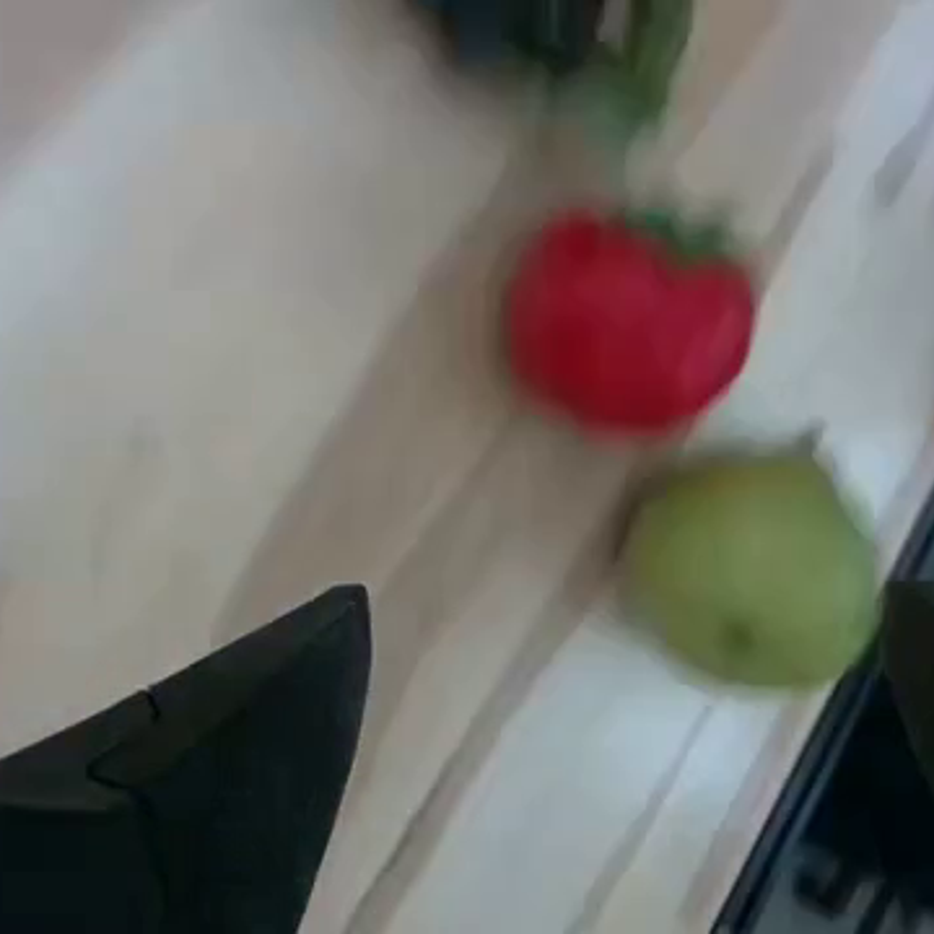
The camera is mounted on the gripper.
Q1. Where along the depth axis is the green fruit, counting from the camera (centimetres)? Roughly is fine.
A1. 24 cm

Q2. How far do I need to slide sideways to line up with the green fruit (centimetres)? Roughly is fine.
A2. 5 cm to the right

